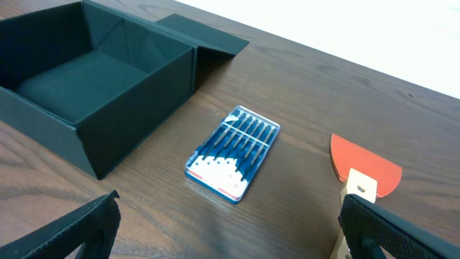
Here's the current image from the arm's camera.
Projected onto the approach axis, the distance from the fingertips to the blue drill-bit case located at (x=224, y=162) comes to 16.1 centimeters.
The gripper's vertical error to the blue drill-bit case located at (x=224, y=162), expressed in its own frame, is 7.9 centimeters down.
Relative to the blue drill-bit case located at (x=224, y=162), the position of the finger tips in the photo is lower.
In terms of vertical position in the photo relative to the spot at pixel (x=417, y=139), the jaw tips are further down.
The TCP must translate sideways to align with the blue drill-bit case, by 0.5 centimeters left.
